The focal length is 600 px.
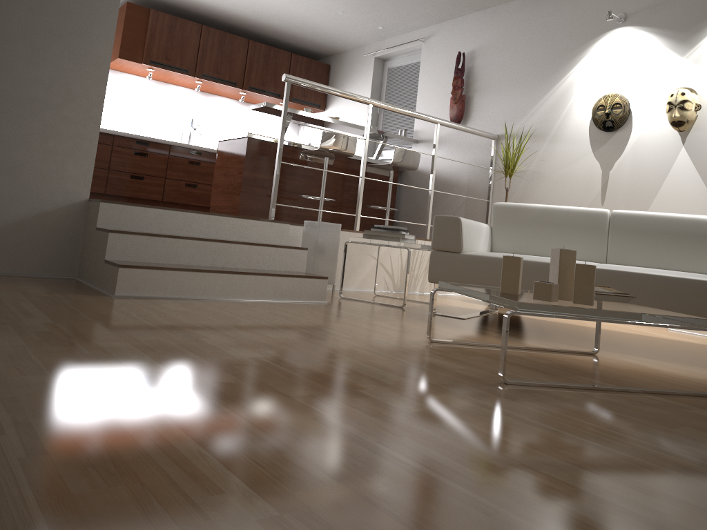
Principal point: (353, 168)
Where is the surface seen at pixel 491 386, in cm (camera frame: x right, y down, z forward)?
(41, 65, 179)

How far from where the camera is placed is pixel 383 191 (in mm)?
6464

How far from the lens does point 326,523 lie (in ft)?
2.70

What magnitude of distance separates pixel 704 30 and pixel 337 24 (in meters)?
3.81

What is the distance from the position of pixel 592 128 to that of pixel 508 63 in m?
1.15

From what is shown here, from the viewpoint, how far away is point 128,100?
715 centimetres

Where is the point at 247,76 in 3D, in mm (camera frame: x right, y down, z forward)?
(-1298, -1128, 7405)

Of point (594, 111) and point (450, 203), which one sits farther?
point (450, 203)

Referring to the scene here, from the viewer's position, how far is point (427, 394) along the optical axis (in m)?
1.61

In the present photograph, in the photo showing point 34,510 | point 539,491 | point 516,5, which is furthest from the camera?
point 516,5

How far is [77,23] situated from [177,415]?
2888 mm

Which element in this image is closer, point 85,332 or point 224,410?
point 224,410

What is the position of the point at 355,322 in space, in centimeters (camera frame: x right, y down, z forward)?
(1, 73, 284)

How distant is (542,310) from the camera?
1.88 m

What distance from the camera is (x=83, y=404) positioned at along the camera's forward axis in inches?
47.8

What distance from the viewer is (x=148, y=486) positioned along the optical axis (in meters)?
0.88

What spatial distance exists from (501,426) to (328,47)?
6.85 metres

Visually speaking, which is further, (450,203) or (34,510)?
(450,203)

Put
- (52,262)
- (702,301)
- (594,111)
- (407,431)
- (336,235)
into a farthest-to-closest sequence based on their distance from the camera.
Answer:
(594,111), (336,235), (52,262), (702,301), (407,431)

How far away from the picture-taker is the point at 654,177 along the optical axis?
443cm

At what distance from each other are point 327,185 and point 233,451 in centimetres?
499

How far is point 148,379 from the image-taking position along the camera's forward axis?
4.78 feet

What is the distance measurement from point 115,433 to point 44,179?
2629 millimetres
